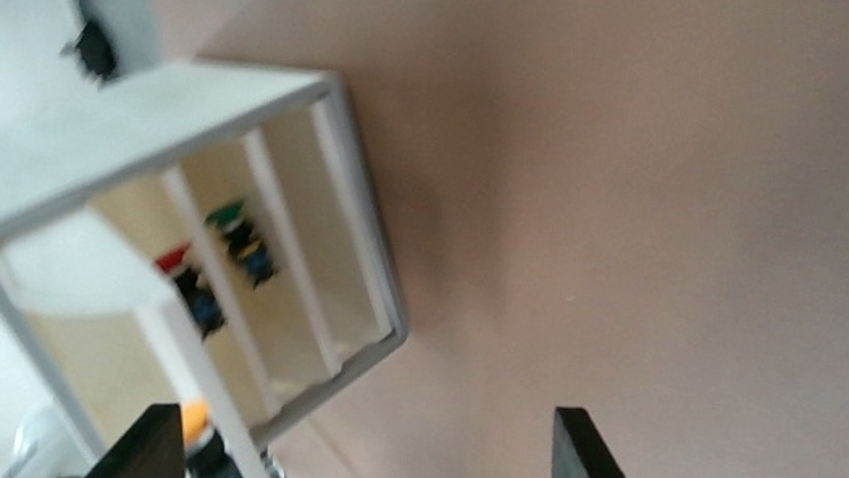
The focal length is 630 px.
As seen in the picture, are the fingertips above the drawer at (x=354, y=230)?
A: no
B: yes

A

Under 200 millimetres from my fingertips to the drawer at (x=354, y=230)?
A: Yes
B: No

B

